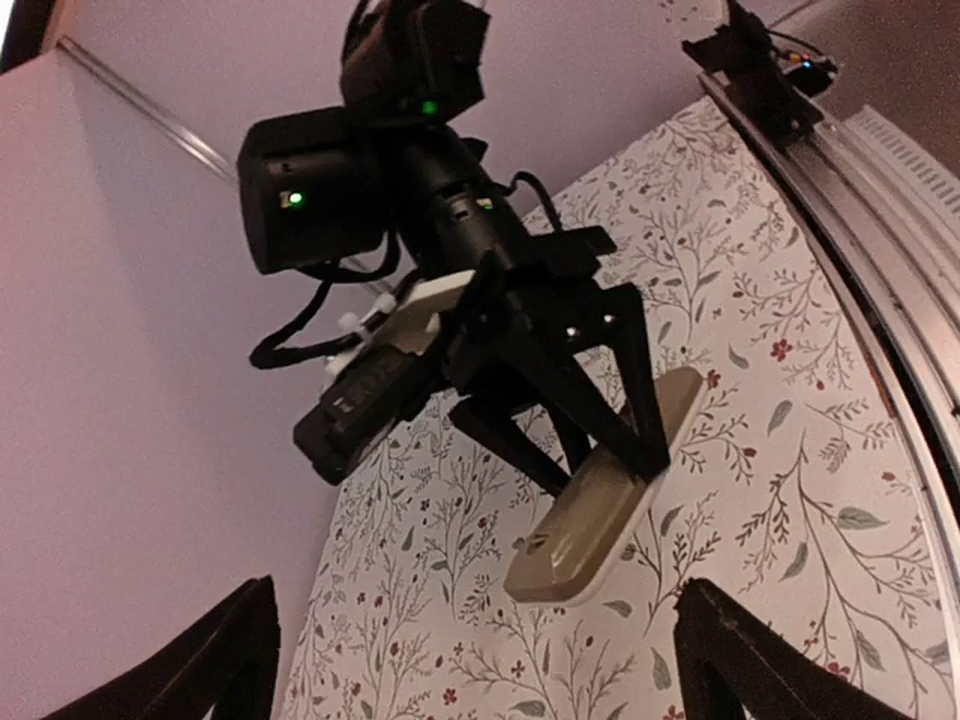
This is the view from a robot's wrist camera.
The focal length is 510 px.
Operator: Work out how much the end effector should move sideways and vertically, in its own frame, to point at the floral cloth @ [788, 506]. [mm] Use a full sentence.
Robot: In the end effector's frame, pointing the fingers straight at the floral cloth @ [788, 506] calls for a shift of 199 mm right and 120 mm down.
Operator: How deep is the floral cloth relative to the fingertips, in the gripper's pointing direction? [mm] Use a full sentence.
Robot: Along the gripper's pointing direction, the floral cloth lies ahead of the fingertips by 146 mm.
